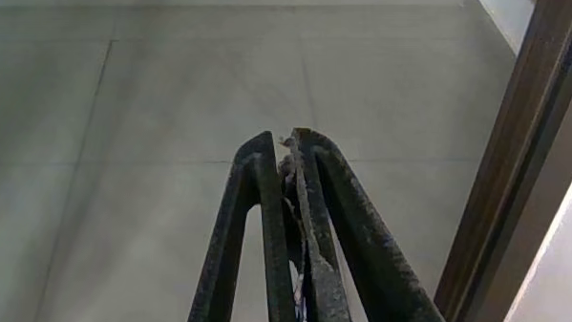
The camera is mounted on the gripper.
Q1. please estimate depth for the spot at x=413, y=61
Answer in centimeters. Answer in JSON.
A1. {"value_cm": 174.8}

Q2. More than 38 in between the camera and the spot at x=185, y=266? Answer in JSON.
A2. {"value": true}

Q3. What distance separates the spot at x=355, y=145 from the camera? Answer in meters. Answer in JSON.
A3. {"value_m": 1.509}

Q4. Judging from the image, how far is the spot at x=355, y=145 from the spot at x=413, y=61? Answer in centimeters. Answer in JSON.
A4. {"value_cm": 38.7}

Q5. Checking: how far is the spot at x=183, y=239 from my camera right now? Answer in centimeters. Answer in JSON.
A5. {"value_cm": 127.5}

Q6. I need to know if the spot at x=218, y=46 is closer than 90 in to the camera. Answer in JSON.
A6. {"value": true}

